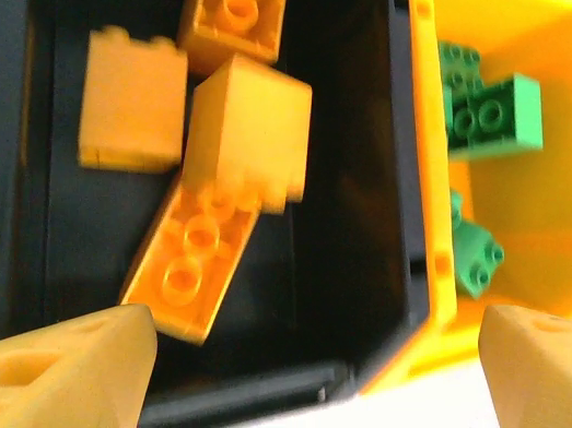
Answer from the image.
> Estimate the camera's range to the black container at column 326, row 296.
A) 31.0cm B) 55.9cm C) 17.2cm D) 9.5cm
C
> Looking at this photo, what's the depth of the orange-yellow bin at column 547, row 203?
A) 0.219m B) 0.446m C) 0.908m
A
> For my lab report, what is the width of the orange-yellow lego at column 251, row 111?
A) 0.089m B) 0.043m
B
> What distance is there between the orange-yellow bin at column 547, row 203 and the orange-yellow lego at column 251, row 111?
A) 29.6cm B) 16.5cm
B
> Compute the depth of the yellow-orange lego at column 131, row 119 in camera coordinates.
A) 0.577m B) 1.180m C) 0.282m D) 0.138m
D
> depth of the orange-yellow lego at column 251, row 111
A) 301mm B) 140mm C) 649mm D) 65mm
B
